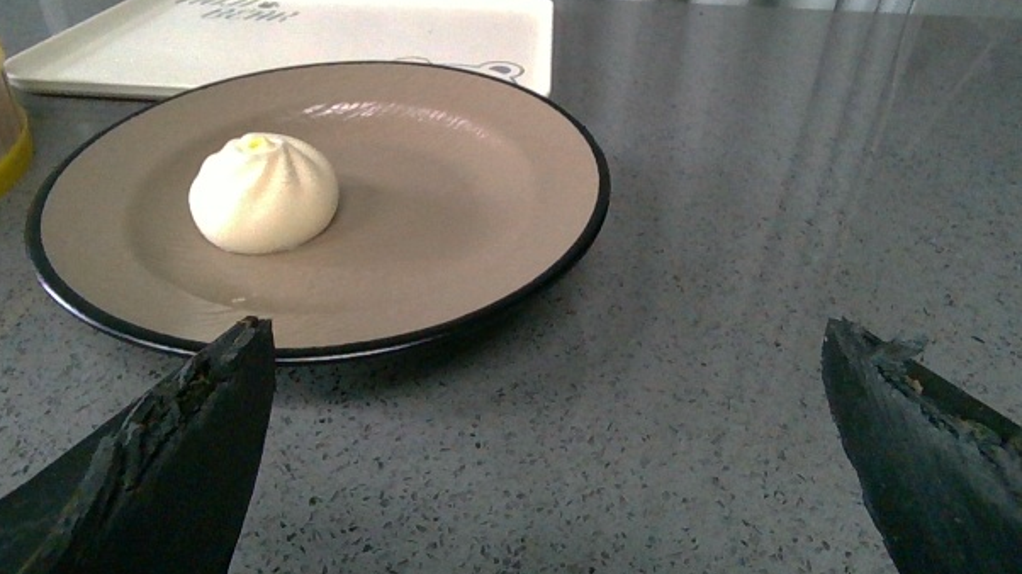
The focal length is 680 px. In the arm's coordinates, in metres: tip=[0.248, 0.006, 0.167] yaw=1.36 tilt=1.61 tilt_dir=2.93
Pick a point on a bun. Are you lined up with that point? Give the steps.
Bun: pixel (262, 194)
Spot straight below the gripper: below the image
Error right in the image ≈ -0.090 m
Error up in the image ≈ 0.143 m
Image right, in the arm's axes = (cos(yaw), sin(yaw)) = (cos(1.36), sin(1.36)) = (0.209, 0.978)
Image up, in the arm's axes = (-sin(yaw), cos(yaw)) = (-0.978, 0.209)
Move = error right · image right + error up · image up = -0.090 · (0.209, 0.978) + 0.143 · (-0.978, 0.209) = (-0.159, -0.058) m
Goal = tip + move = (0.248, 0.006) + (-0.159, -0.058) = (0.089, -0.052) m
Distance to move = √((-0.159)² + (-0.058)²) = 0.169 m
Lined up (within 0.02 m)? 0.169 ≥ 0.02, so no
